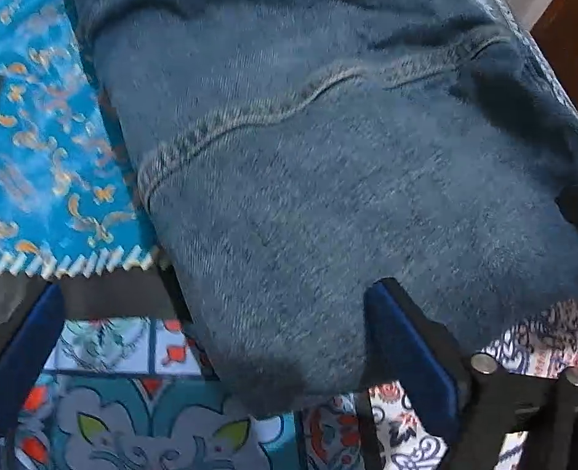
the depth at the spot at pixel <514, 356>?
17.3 cm
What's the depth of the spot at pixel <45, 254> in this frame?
18.9 cm
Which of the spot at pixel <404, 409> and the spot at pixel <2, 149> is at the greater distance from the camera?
The spot at pixel <2, 149>
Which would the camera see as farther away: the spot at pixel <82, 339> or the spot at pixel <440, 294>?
The spot at pixel <82, 339>
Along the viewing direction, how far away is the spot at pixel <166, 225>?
14.8 cm
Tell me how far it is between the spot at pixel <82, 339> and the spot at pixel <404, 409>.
16.2 cm
